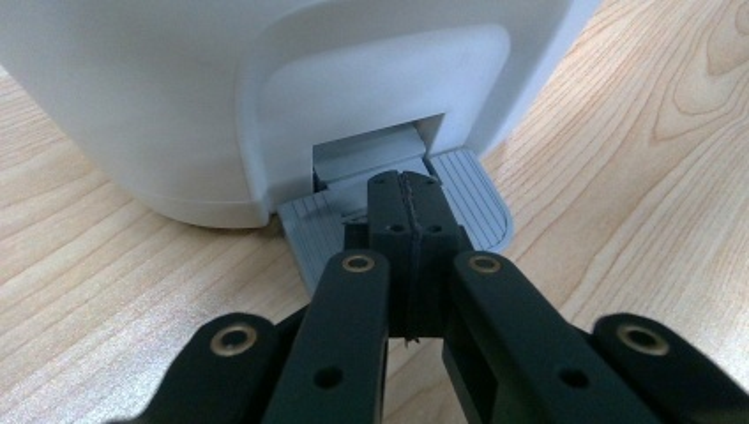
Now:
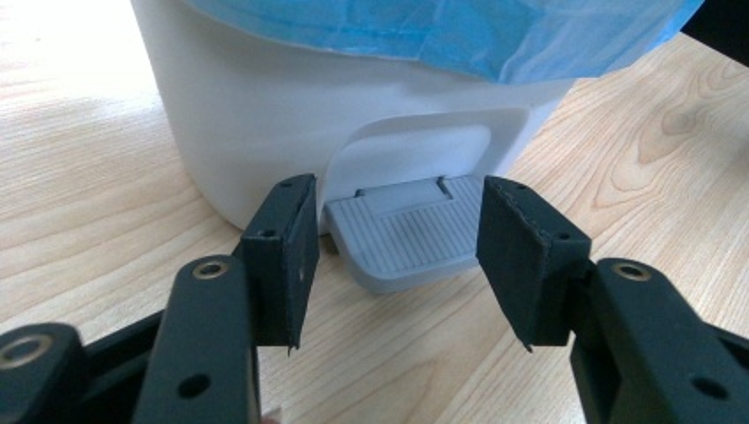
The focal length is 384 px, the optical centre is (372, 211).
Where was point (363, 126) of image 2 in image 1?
[272, 31]
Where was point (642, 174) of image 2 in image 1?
[715, 89]
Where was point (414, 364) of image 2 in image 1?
[416, 390]
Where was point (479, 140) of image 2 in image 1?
[495, 49]
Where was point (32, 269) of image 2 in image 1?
out of view
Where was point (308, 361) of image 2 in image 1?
hidden
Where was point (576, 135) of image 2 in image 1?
[622, 46]
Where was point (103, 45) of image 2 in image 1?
out of view
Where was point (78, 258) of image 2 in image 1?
out of view
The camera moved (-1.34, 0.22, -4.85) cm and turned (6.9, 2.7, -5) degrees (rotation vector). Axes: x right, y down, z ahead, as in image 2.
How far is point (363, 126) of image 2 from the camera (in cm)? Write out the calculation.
Match in image 1: (272, 31)
Lens distortion: small
With the camera's turn undone = (272, 31) rotated by (-6.9, -2.7, 5) degrees = (271, 74)
Shift in x = 271 - 363 = -92 px
Pixels from centre = 271 - 372 = -101 px
Depth = (focal length * move right - pixels from centre * move ahead) / shift = (384 * (-1.34) - (-101) * (-4.85)) / (-92) = (-514.56 - 489.85) / (-92) = -1004.41 / (-92) = 10.9 cm
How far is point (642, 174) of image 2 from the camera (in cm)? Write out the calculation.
Match in image 1: (715, 89)
Lens distortion: small
With the camera's turn undone = (715, 89) rotated by (-6.9, -2.7, 5) degrees = (683, 169)
Shift in x = 683 - 642 = 41 px
Pixels from centre = 683 - 372 = 311 px
Depth = (focal length * move right - pixels from centre * move ahead) / shift = (384 * (-1.34) - 311 * (-4.85)) / 41 = (-514.56 - (-1508.35)) / 41 = 993.79 / 41 = 24.2 cm
